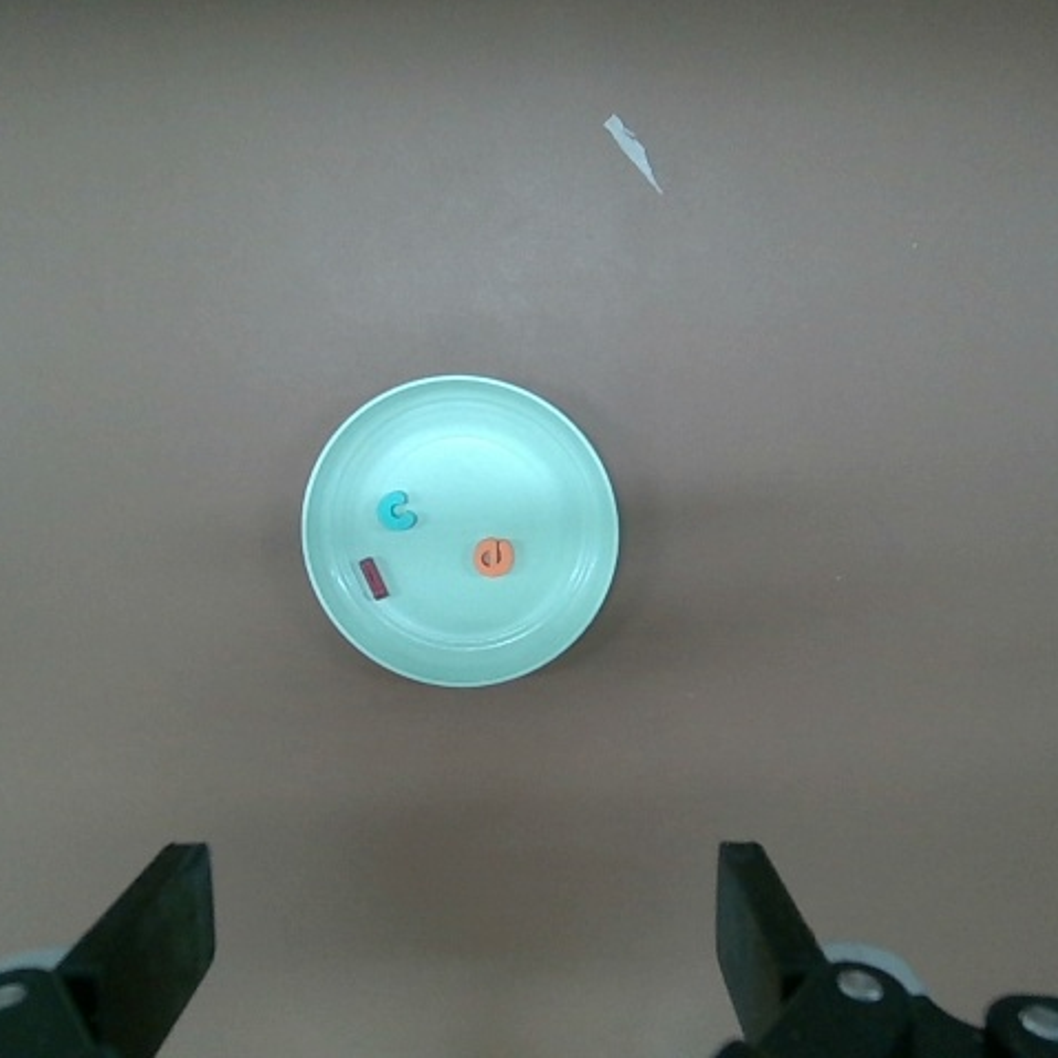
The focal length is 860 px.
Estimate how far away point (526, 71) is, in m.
0.507
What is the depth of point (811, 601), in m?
0.566
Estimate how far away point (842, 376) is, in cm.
53.9
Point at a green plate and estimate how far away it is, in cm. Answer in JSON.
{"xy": [506, 489], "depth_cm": 54.7}
